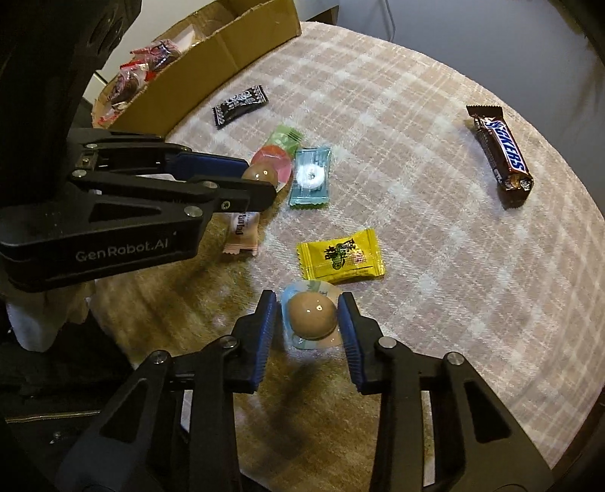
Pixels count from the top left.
Q: i need the depth for the spot at (390, 214)
A: 137 mm.
Q: What's the as-the-crow-flies distance from the yellow packet at (340, 257) to the spot at (390, 214)?
A: 43 mm.
Q: What distance is the spot at (175, 363) from the camera at?
A: 64 mm.
Q: Find the distance between the yellow packet at (340, 257) and the camera.
A: 128 mm.
Q: distance camera the spot at (431, 236)
A: 128 mm.
Q: What is the Euclidean distance between the spot at (137, 121) and the spot at (200, 404)?
A: 226 mm.
